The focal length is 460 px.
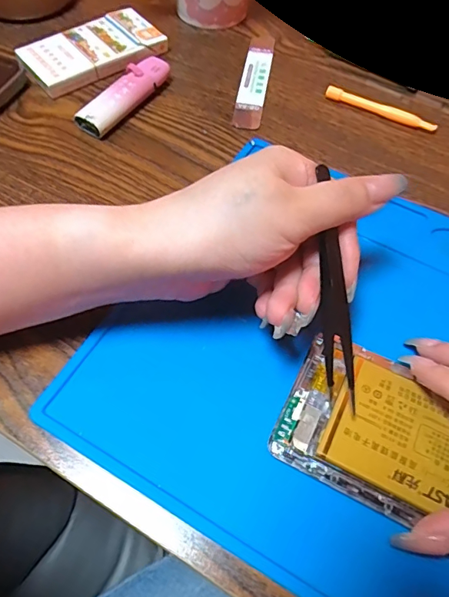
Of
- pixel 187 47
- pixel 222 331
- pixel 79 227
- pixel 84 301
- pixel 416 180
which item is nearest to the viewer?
pixel 79 227

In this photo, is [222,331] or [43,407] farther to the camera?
[222,331]

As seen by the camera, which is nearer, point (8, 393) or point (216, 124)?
point (8, 393)

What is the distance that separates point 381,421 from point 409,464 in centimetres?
2.1

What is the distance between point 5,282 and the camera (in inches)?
7.62

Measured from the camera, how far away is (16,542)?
1.435 ft

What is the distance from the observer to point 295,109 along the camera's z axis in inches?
13.65

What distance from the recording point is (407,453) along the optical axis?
0.682ft

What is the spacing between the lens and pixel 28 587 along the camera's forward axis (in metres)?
0.45

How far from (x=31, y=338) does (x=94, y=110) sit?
169 mm

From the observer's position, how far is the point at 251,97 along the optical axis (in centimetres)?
34.9

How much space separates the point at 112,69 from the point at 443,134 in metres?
0.25

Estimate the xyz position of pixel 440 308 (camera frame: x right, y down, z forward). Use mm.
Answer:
(122, 6, 260)

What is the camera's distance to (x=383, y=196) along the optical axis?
0.21 m

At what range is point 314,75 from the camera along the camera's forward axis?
36.8 centimetres

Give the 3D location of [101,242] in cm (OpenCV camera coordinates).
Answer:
(-5.0, -2.3, 18.6)

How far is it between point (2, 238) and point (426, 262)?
0.752ft

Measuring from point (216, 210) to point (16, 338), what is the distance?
0.13m

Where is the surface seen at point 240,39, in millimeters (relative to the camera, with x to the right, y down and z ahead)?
(13, -221, 392)

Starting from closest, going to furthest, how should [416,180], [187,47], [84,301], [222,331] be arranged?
[84,301], [222,331], [416,180], [187,47]

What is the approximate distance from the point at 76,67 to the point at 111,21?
0.06 metres

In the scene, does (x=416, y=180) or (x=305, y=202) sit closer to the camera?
(x=305, y=202)

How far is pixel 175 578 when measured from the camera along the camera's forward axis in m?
0.40
